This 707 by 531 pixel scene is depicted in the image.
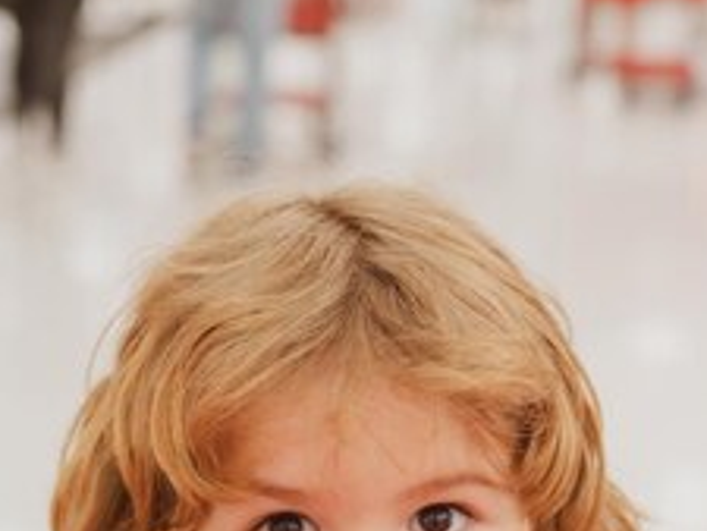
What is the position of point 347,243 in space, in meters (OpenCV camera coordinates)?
(0.00, -0.01, 1.11)

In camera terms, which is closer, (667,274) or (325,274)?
(325,274)

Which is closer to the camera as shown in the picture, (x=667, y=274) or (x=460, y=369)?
(x=460, y=369)

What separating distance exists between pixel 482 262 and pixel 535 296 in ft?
0.19

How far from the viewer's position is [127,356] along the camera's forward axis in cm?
117

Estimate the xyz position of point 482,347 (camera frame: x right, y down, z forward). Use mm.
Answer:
(85, 54, 1084)

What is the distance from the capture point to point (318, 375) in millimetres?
1058

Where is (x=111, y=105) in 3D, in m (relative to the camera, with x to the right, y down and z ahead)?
(-1.24, -0.82, 8.57)

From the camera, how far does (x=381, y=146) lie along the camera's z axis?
309 inches

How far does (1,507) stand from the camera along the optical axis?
3.72 m

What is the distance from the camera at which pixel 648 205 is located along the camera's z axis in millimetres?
6676

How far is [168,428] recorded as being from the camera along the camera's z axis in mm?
1087

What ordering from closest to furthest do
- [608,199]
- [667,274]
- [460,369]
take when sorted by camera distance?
[460,369] < [667,274] < [608,199]

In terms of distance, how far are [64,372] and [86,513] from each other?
346 centimetres

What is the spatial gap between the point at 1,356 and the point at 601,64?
5.37 meters

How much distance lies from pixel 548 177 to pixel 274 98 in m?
1.31

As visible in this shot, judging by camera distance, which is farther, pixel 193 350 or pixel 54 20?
pixel 54 20

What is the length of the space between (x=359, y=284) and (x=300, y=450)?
0.12m

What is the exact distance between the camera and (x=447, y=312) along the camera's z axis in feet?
3.58

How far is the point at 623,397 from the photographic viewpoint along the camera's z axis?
4471 mm

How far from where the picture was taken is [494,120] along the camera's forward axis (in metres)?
8.37

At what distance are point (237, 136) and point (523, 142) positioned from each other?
140 cm

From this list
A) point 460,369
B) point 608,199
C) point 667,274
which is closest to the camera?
point 460,369
